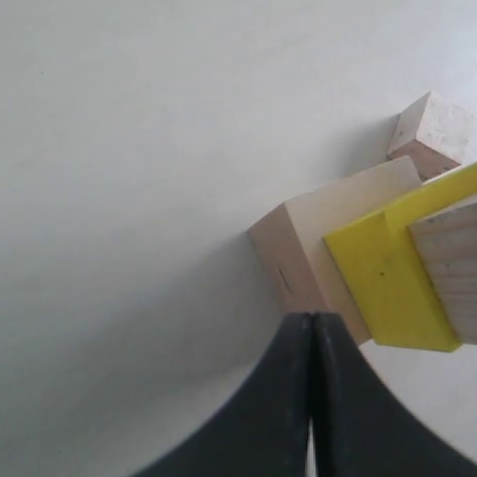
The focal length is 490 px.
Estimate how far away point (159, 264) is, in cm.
29.1
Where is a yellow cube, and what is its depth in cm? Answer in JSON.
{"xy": [377, 258], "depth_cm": 20.5}
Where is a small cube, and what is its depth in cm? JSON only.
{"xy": [432, 133], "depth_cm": 33.0}
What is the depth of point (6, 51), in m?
0.28
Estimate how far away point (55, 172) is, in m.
0.28
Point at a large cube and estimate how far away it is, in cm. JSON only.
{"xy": [298, 263], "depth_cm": 25.0}
